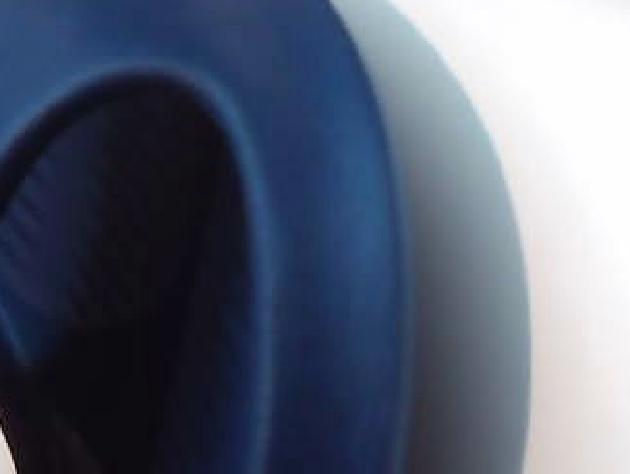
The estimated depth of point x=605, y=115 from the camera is 10.7 centimetres.
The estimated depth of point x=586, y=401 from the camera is 10.2 centimetres.
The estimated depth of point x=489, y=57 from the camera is 12.6 centimetres.
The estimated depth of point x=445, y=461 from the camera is 11.8 centimetres.
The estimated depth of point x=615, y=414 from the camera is 9.9 centimetres.
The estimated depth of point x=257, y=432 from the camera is 9.1 centimetres.
